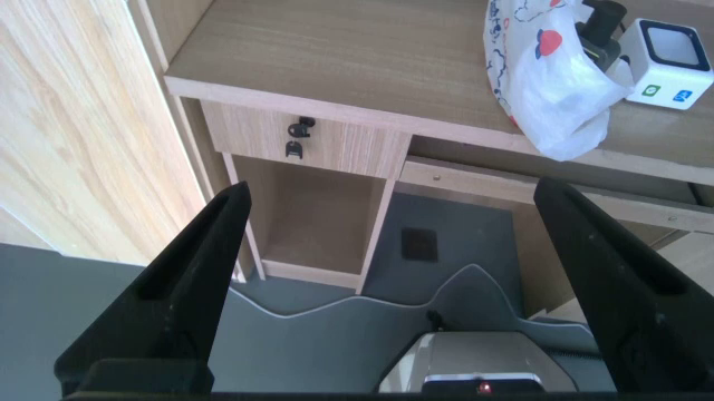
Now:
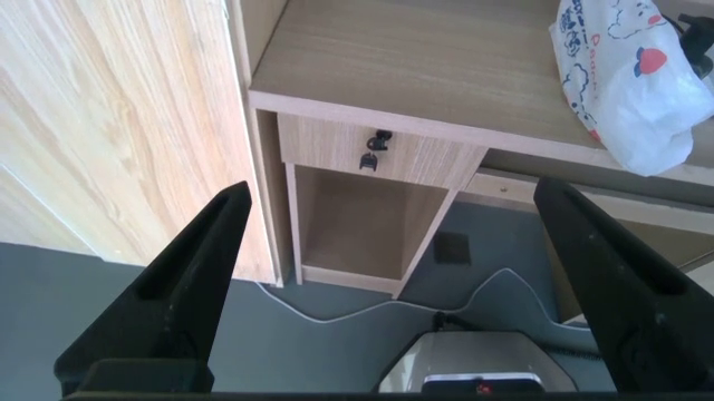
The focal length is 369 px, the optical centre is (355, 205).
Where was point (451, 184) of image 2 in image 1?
[383, 173]
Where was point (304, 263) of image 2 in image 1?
[263, 257]
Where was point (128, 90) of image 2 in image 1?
[47, 77]
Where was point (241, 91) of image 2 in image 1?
[157, 77]
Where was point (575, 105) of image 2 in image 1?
[496, 91]
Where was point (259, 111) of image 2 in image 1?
[183, 99]
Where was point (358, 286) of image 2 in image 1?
[321, 282]
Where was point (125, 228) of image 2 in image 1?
[76, 222]
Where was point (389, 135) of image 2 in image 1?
[312, 122]
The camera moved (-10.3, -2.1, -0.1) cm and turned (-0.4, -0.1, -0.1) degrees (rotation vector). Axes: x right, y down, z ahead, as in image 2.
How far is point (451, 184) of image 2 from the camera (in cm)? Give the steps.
Same point in image 1: (383, 173)
Lens distortion: small
Corrected for the turn = (383, 173) rotated by (0.4, 0.1, 0.1) degrees = (384, 170)
Parallax in x = 384 − 451 = -67 px
Pixels from centre = 384 − 355 = 29 px
Depth = (focal length × move right − pixels from centre × move ahead) / parallax = (369 × (-10.3) − 29 × (-0.1)) / (-67) = (-3800.7 − (-2.9)) / (-67) = -3797.8 / (-67) = 56.7 cm
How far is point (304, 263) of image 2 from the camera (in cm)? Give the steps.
Same point in image 1: (263, 257)
Lens distortion: small
Corrected for the turn = (263, 257) rotated by (0.4, 0.1, 0.1) degrees = (264, 254)
Parallax in x = 264 − 304 = -40 px
Pixels from centre = 264 − 355 = -91 px
Depth = (focal length × move right − pixels from centre × move ahead) / parallax = (369 × (-10.3) − (-91) × (-0.1)) / (-40) = (-3800.7 − 9.1) / (-40) = -3809.8 / (-40) = 95.2 cm
